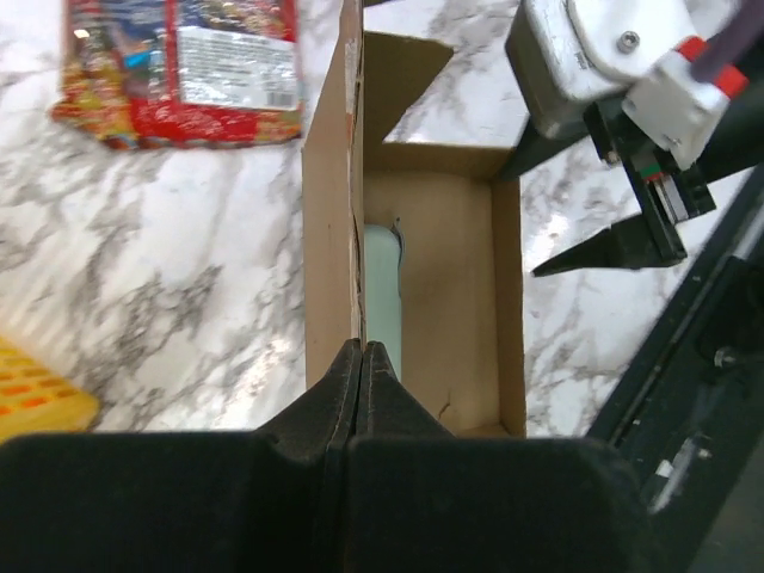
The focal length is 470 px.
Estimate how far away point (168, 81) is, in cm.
39.9
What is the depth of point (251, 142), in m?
0.430
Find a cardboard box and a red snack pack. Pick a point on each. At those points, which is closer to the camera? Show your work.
Cardboard box: pixel (460, 217), depth ≈ 45.0 cm
Red snack pack: pixel (162, 72), depth ≈ 39.7 cm
Depths: 39.7 < 45.0
Closer: red snack pack
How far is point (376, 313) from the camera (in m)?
0.388
